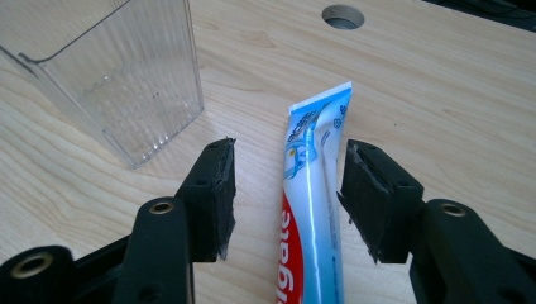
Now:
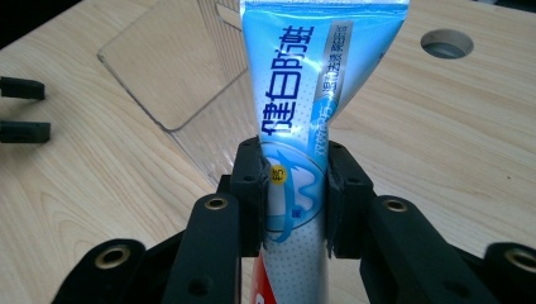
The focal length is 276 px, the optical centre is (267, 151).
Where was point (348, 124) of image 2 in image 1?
[259, 87]
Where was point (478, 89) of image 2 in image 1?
[369, 54]
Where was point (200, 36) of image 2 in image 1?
out of view
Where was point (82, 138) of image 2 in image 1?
out of view
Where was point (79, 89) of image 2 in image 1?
out of view
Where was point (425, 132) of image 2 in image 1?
hidden
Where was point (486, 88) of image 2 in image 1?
[375, 53]
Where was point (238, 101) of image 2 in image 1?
[128, 37]
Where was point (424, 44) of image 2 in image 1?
[325, 18]
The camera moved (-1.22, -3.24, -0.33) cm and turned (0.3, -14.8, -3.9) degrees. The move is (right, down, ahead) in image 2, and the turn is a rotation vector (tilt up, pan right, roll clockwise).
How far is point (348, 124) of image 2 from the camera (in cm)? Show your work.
Match in image 1: (259, 87)
Lens distortion: small
Corrected for the turn = (259, 87) rotated by (-0.3, 14.8, 3.9) degrees = (336, 89)
Shift in y = 89 − 124 = -35 px
Pixels from centre = 89 − 151 = -62 px
Depth = (focal length × move down − pixels from centre × move ahead) ÷ shift = (276 × (-3.24) − (-62) × (-0.33)) ÷ (-35) = (-894.24 − 20.46) ÷ (-35) = -914.7 ÷ (-35) = 26.1 cm
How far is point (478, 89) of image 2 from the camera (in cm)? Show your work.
Match in image 1: (369, 54)
Lens distortion: small
Corrected for the turn = (369, 54) rotated by (-0.3, 14.8, 3.9) degrees = (468, 52)
Shift in y = 52 − 89 = -37 px
Pixels from centre = 52 − 151 = -99 px
Depth = (focal length × move down − pixels from centre × move ahead) ÷ shift = (276 × (-3.24) − (-99) × (-0.33)) ÷ (-37) = (-894.24 − 32.67) ÷ (-37) = -926.91 ÷ (-37) = 25.1 cm
